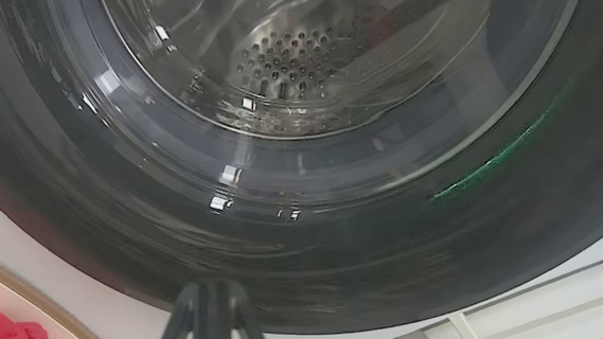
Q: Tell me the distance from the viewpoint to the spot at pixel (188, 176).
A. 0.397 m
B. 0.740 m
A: A. 0.397 m
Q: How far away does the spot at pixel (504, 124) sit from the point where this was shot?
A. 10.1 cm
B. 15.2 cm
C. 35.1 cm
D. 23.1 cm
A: C. 35.1 cm
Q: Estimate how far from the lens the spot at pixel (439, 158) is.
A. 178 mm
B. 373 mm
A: B. 373 mm
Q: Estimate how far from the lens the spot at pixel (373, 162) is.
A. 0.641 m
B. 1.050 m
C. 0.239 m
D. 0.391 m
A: D. 0.391 m
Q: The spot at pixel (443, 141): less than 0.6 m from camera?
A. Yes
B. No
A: A. Yes
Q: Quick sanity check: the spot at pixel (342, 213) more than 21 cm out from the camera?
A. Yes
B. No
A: A. Yes
